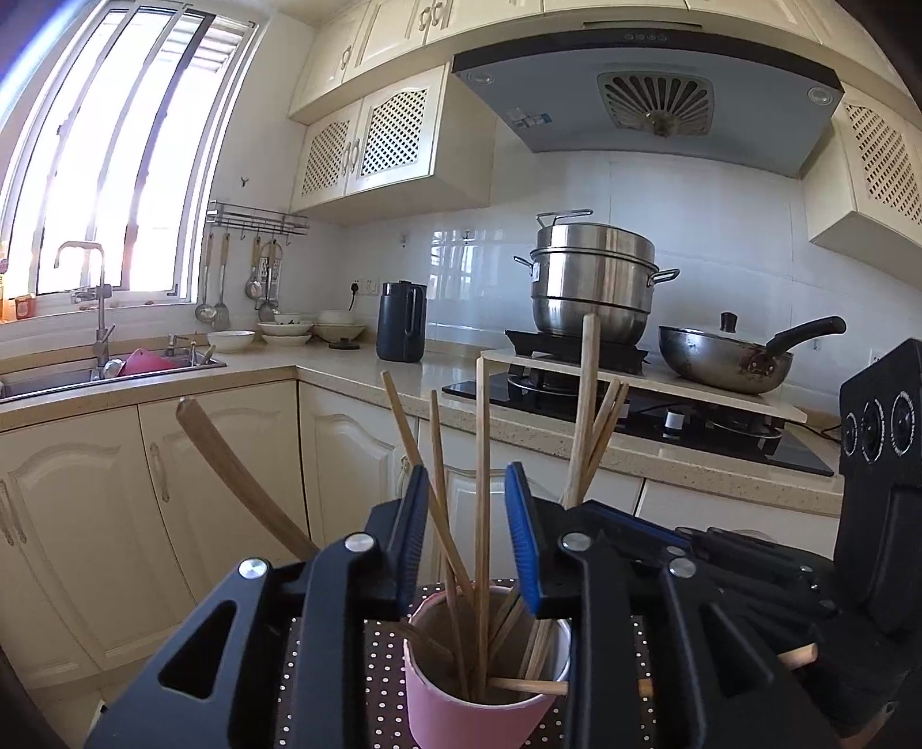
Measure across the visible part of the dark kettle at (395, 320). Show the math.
Physical size ≈ 14.1 cm
Opposite edges: (377, 319), (426, 323)
Size in pixels = √((426 - 377)² + (323 - 319)²) = 49 px
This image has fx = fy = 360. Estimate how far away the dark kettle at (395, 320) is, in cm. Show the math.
Depth = focal length · physical size / size in pixels = 360 · 14.1 / 49 = 103.6 cm
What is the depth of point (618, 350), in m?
0.625
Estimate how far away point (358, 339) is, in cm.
142.9
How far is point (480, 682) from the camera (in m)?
0.132
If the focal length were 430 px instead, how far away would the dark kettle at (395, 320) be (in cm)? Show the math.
Depth = focal length · physical size / size in pixels = 430 · 14.1 / 49 = 123.7 cm
